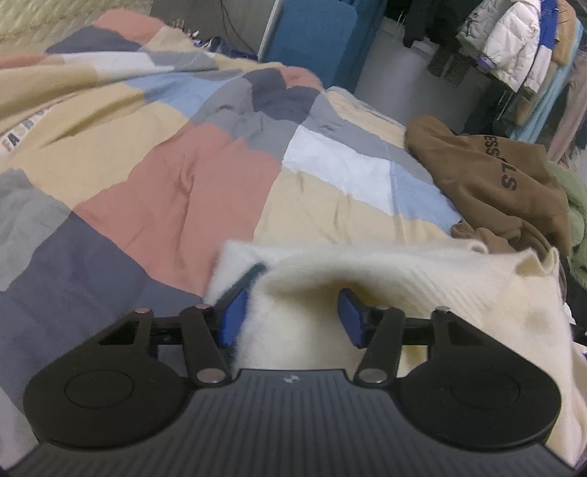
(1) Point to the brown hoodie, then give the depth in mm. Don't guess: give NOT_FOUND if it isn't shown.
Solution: [488, 184], 439mm
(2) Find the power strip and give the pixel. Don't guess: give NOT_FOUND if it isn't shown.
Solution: NOT_FOUND
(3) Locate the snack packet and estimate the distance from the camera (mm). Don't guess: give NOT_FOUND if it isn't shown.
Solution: NOT_FOUND
